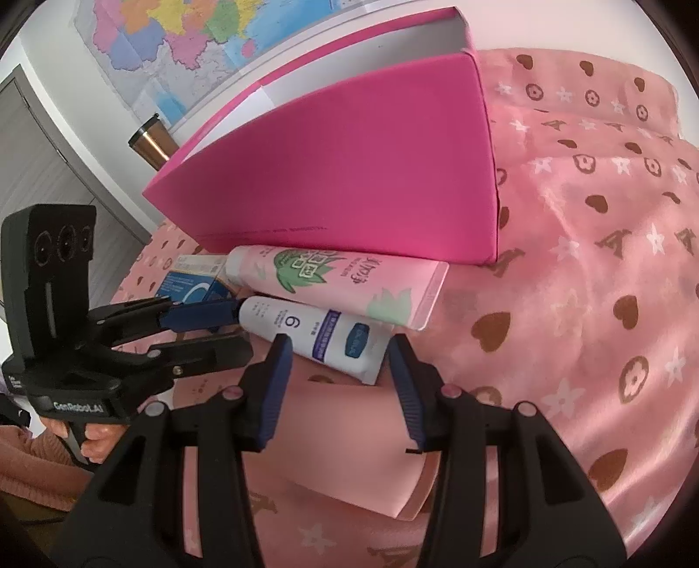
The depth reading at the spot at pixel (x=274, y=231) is 18 cm.
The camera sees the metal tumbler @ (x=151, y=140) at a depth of 38 cm.
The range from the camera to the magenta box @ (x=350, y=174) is 11 cm.
